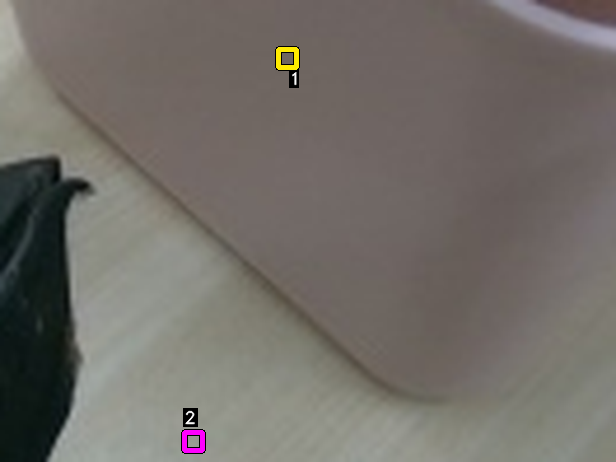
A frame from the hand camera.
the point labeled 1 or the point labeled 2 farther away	point labeled 2
